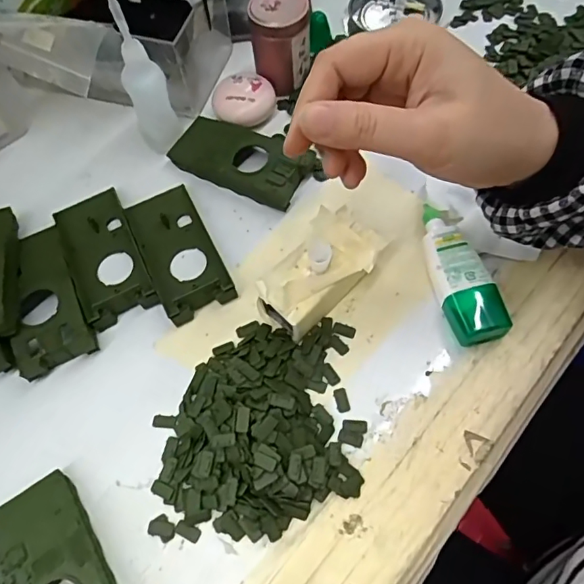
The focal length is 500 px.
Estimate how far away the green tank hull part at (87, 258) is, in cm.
34.4
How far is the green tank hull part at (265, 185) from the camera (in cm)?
36.8
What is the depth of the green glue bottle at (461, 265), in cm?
31.6
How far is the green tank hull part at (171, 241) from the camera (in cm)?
34.2
